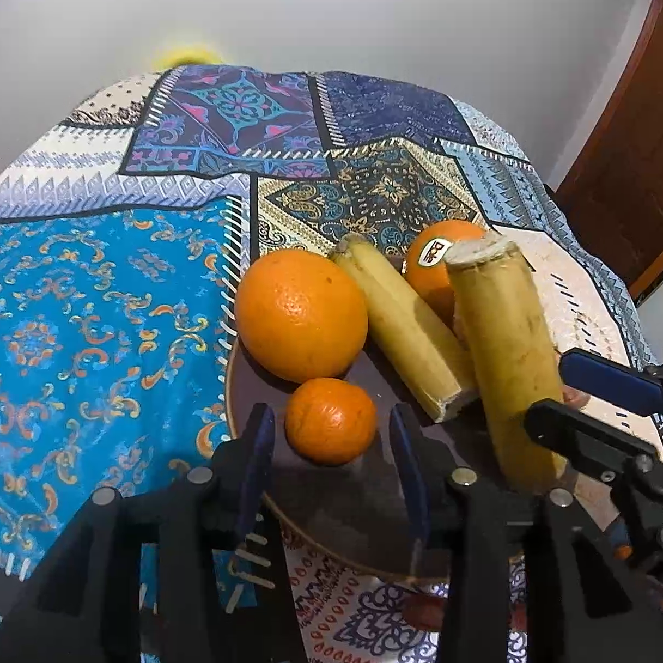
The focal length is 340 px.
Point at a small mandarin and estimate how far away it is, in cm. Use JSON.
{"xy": [332, 420], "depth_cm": 11.4}
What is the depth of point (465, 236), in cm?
16.9
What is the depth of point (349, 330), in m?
0.144
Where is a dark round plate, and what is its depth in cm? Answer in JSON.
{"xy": [360, 499], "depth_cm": 12.7}
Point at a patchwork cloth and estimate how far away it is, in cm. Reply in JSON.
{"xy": [61, 314], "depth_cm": 14.4}
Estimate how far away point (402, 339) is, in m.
0.156
